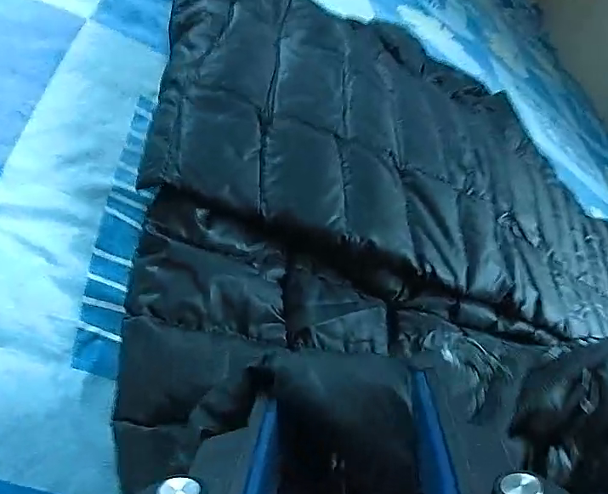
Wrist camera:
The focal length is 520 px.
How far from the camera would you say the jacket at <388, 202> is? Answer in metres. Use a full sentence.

The jacket at <388, 202> is at a depth of 0.23 metres.

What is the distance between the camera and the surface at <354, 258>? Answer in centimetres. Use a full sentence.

From the lens, the surface at <354, 258> is about 22 centimetres away.

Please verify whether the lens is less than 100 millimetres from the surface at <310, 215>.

No.

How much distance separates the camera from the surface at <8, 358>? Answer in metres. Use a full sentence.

The distance between the lens and the surface at <8, 358> is 0.14 metres.

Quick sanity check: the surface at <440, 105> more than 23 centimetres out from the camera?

Yes.

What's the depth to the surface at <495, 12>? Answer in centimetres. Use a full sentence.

From the viewpoint of this photo, the surface at <495, 12> is 108 centimetres away.

